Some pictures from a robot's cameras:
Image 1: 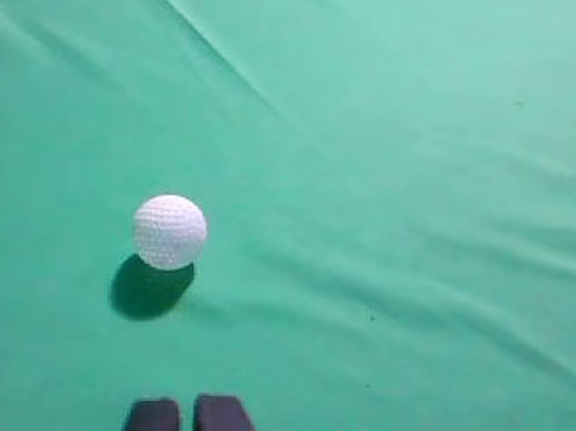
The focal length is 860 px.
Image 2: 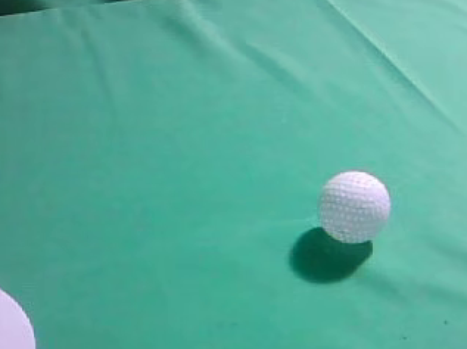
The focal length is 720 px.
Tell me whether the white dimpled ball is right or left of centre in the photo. Right
